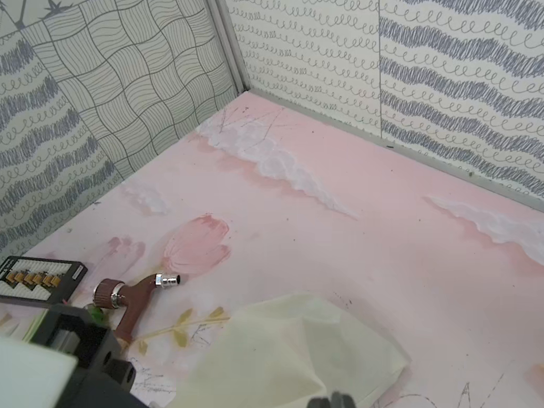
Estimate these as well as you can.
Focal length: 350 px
the spot at pixel [344, 211] depth (m): 0.548
the spot at pixel [390, 236] compared to the spot at pixel [82, 257], nearer: spot at pixel [390, 236]
Distance (the spot at pixel [86, 150], the spot at pixel [390, 236]) (m): 0.579
the spot at pixel [86, 150] z-depth (m): 0.726
deeper object, the spot at pixel [208, 79] vs the spot at pixel [314, 213]: spot at pixel [208, 79]
the spot at pixel [127, 66] distance from lens (m): 0.719
